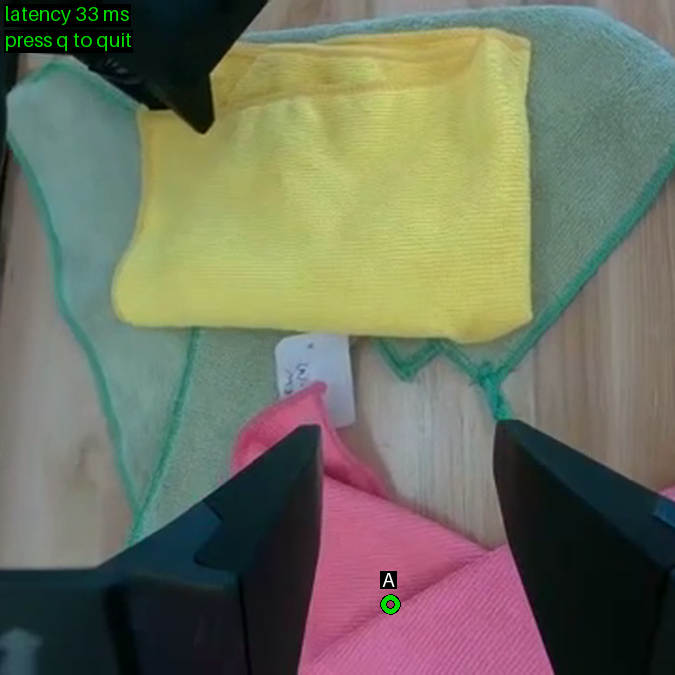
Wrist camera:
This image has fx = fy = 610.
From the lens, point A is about 278 millimetres away.
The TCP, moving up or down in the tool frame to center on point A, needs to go 152 millimetres down.
